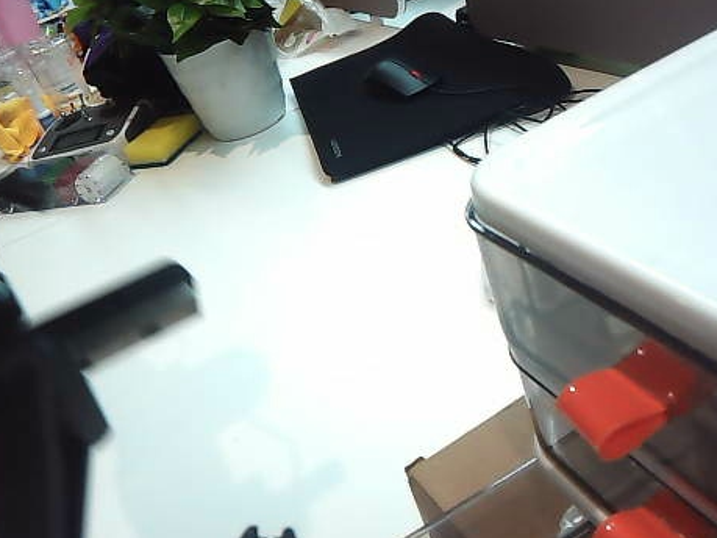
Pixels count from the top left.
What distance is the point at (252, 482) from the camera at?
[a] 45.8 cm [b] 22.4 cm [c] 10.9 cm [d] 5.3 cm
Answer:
[a]
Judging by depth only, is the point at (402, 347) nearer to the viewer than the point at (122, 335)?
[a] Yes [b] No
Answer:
[b]
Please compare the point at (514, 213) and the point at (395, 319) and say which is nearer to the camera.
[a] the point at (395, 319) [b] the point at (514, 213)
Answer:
[b]
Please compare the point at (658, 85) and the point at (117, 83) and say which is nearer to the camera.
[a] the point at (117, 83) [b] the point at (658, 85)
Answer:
[b]
